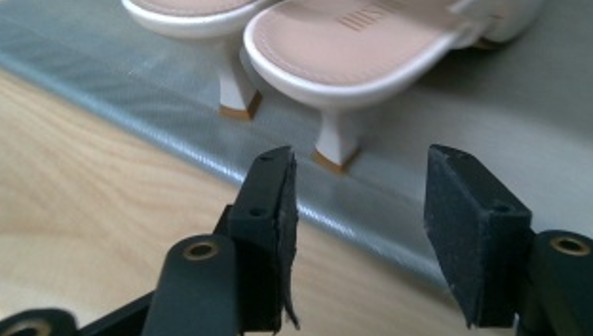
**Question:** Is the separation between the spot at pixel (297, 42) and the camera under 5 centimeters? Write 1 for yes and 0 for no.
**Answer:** 0

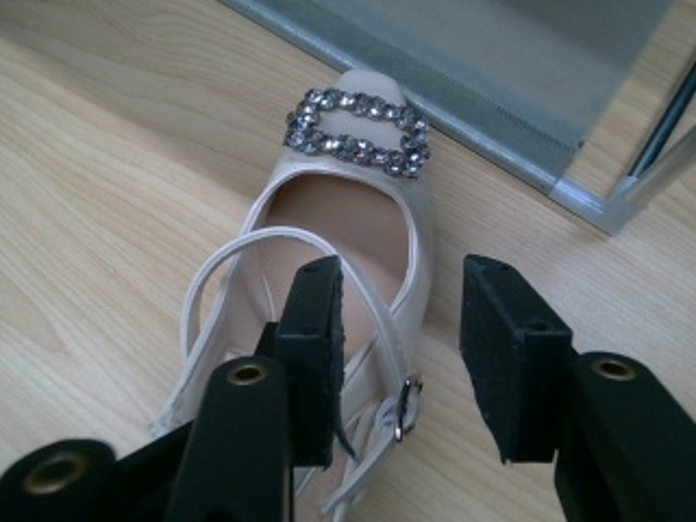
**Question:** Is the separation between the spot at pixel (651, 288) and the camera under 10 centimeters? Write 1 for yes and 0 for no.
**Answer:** 0

